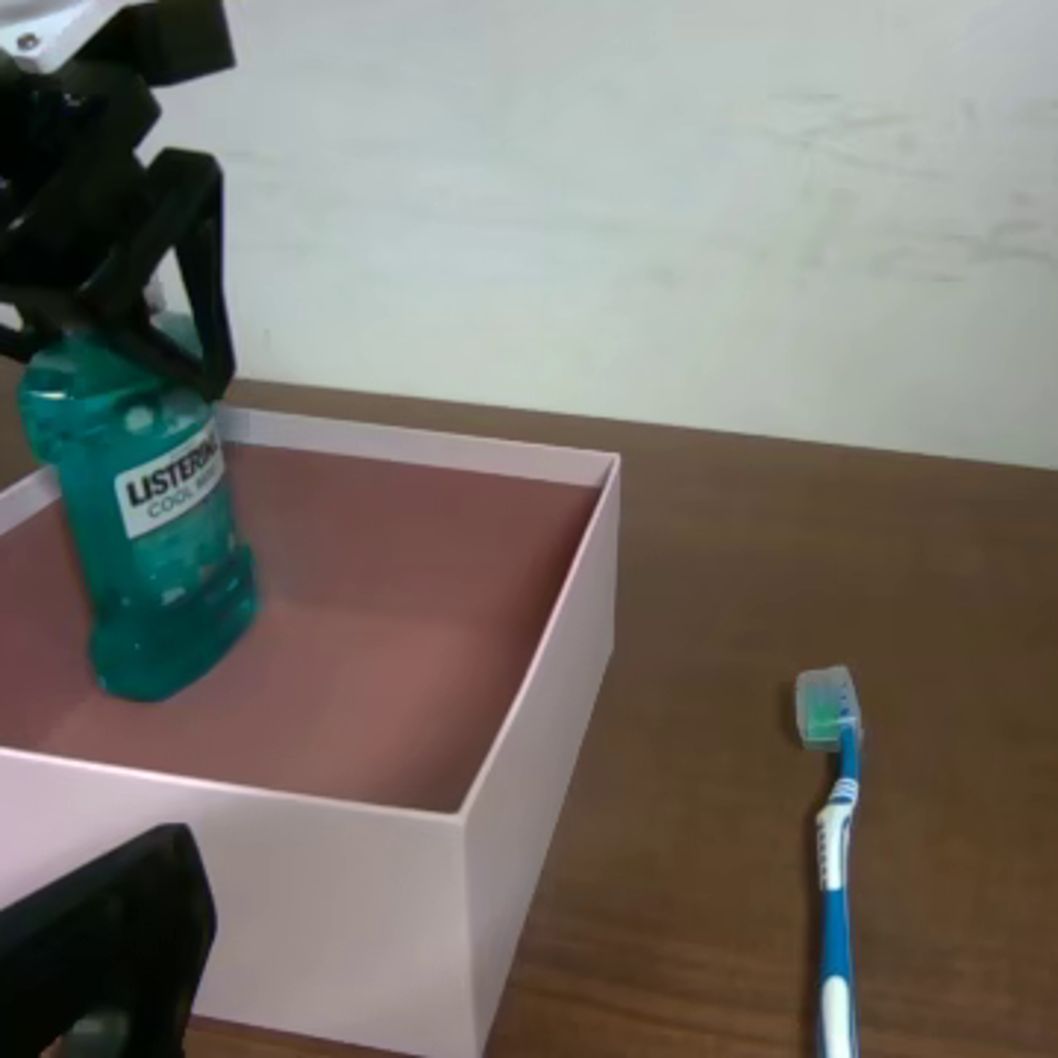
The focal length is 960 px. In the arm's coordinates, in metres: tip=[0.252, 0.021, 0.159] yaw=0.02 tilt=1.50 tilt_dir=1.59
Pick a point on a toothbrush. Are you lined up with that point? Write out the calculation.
Toothbrush: at (827, 689)
Spot straight below the gripper: below the image
Gap right in the image: about 0.074 m
Gap up in the image: about 0.232 m
Image right, in the arm's axes = (cos(yaw), sin(yaw)) = (cos(0.02), sin(0.02)) = (1.000, 0.020)
Image up, in the arm's axes = (-sin(yaw), cos(yaw)) = (-0.020, 1.000)
Move = gap right * image right + gap up * image up = 0.074 * (1.000, 0.020) + 0.232 * (-0.020, 1.000) = (0.069, 0.233) m
New position = tip + move = (0.252, 0.021) + (0.069, 0.233) = (0.321, 0.254) m
Length of the move = sqrt(0.069^2 + 0.233^2) = 0.243 m
Lined up (within 0.02 m)? 0.243 >= 0.02, so no
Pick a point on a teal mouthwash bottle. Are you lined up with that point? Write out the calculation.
Teal mouthwash bottle: at (121, 427)
Spot straight below the gripper: below the image
Gap right in the image: about -0.175 m
Gap up in the image: about 0.220 m
Image right, in the arm's axes = (cos(yaw), sin(yaw)) = (cos(0.02), sin(0.02)) = (1.000, 0.020)
Image up, in the arm's axes = (-sin(yaw), cos(yaw)) = (-0.020, 1.000)
Move = gap right * image right + gap up * image up = -0.175 * (1.000, 0.020) + 0.220 * (-0.020, 1.000) = (-0.179, 0.216) m
New position = tip + move = (0.252, 0.021) + (-0.179, 0.216) = (0.073, 0.237) m
Length of the move = sqrt((-0.179)^2 + 0.216^2) = 0.281 m
Lined up (within 0.02 m)? 0.281 >= 0.02, so no
